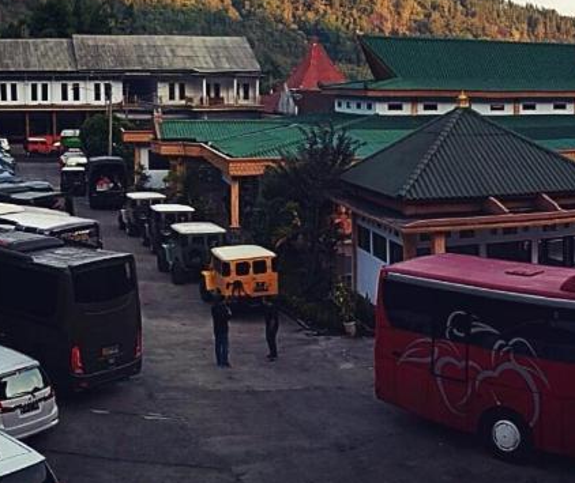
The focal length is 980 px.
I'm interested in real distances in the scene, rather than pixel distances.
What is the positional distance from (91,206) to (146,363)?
2924cm

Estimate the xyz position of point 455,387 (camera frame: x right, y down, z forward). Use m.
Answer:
(3.20, 2.77, 18.43)

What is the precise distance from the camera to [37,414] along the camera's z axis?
1890 cm

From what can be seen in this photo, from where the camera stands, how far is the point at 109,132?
64.2 metres

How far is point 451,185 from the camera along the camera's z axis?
29152mm

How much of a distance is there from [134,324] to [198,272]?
13.7 m

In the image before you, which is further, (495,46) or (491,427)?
(495,46)

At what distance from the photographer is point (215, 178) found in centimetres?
4850

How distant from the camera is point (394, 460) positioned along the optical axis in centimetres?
1818

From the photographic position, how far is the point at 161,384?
77.0 feet

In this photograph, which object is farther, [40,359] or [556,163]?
[556,163]

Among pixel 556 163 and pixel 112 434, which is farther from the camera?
pixel 556 163

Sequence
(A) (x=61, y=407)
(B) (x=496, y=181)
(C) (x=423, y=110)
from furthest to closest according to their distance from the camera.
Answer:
(C) (x=423, y=110) → (B) (x=496, y=181) → (A) (x=61, y=407)

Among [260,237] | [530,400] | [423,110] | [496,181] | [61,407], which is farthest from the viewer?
[423,110]

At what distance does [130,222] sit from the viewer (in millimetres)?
46523

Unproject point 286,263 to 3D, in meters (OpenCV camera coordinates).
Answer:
(-0.01, 0.80, 35.86)

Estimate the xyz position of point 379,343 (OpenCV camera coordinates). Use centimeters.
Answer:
(188, 209, 1995)

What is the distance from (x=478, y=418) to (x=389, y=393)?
231cm

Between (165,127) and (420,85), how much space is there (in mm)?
12721

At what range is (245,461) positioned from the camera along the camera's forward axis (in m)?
18.5

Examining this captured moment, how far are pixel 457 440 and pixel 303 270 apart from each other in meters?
14.8

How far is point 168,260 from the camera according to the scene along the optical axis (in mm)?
36792

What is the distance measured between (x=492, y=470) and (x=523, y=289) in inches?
131
